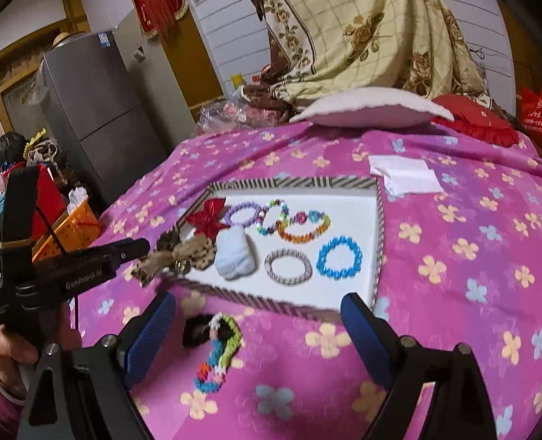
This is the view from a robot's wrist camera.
<question>farther from camera: the white fluffy scrunchie at x=235, y=256 than the surface at x=368, y=406?</question>
<answer>yep</answer>
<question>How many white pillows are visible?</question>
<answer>One</answer>
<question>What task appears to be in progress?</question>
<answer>Sorting bracelets and hair accessories</answer>
<question>Which of the two, the surface at x=221, y=271 or the grey fridge at x=94, y=114, is further from the camera? Tell me briefly.</question>
<answer>It would be the grey fridge at x=94, y=114.</answer>
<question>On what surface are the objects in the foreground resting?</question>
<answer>A bed with a floral sheet</answer>
